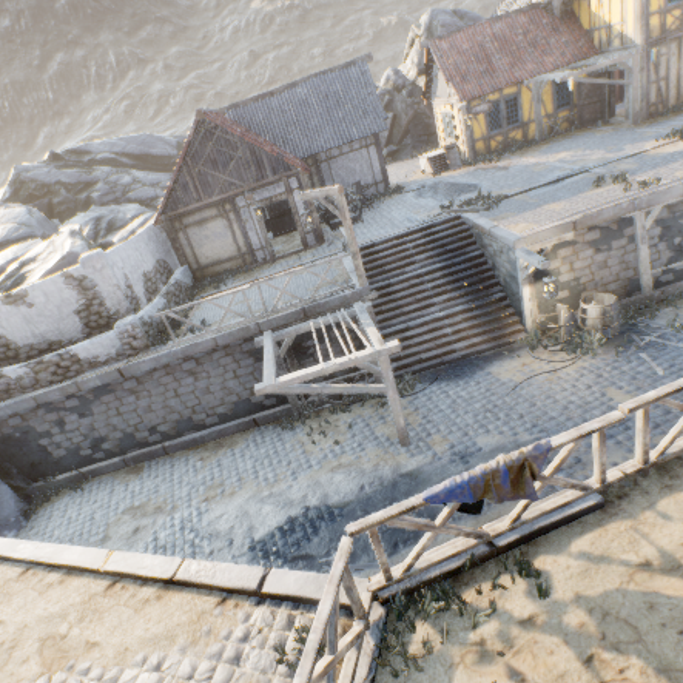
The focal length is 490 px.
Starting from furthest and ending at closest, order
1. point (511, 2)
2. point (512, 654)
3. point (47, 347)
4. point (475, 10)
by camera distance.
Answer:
1. point (475, 10)
2. point (511, 2)
3. point (47, 347)
4. point (512, 654)

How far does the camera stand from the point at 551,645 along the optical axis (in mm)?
4989

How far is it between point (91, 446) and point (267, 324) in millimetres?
7185

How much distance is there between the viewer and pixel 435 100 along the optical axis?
90.0ft

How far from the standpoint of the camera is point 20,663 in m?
6.16

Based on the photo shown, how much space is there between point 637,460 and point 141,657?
6.70 meters

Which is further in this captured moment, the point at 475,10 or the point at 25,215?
the point at 475,10

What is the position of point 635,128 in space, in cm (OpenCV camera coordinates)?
(1229, -892, 2237)

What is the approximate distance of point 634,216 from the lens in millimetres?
15437

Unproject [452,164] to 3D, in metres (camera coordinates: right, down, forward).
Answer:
(5.47, -8.89, 25.86)

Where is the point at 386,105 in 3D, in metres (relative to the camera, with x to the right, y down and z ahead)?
(2.73, -15.23, 33.01)

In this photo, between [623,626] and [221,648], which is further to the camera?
[221,648]

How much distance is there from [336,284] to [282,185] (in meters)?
6.54

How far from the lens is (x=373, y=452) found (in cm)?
1328

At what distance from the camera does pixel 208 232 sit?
1941 cm

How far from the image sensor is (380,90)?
109ft

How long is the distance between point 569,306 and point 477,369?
11.6ft

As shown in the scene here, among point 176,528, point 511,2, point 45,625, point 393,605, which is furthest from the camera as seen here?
point 511,2

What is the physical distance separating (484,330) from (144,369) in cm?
1092

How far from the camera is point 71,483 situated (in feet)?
50.4

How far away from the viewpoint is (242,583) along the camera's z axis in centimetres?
633

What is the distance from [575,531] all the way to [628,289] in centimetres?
1228

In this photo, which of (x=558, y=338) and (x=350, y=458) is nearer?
(x=350, y=458)
